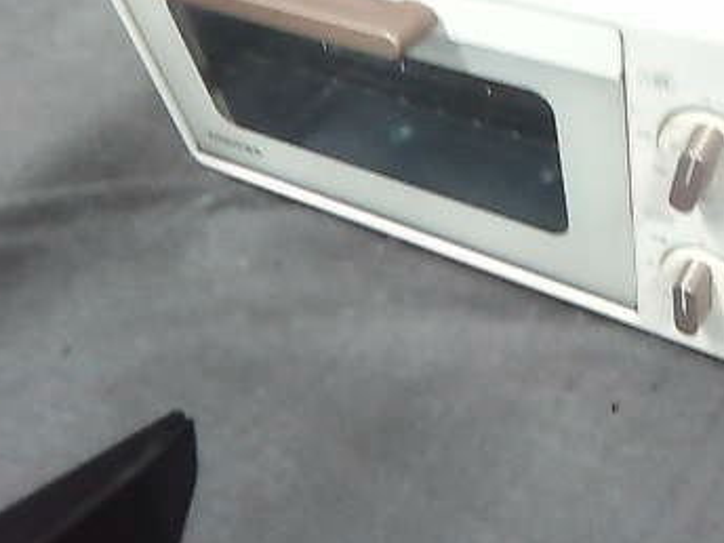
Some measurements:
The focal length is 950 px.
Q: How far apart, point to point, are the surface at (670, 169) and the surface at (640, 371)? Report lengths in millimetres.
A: Best guess: 141 mm.
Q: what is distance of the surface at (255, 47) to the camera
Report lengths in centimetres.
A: Roughly 57.1 cm.
